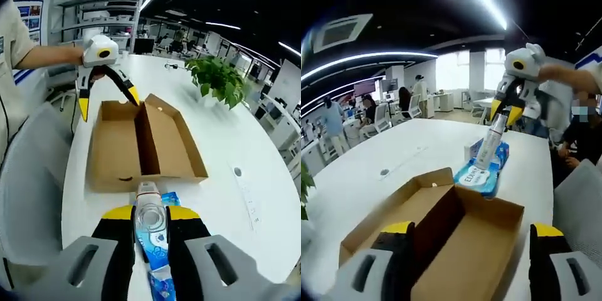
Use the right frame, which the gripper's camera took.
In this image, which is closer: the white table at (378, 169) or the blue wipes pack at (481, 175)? blue wipes pack
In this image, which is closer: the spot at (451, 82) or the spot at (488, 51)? spot at (488, 51)
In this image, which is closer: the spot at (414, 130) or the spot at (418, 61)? spot at (414, 130)
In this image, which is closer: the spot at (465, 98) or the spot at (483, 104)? spot at (483, 104)
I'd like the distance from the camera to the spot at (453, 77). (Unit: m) 4.56
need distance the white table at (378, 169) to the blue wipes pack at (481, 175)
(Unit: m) 0.43
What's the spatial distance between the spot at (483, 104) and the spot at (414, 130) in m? 1.63
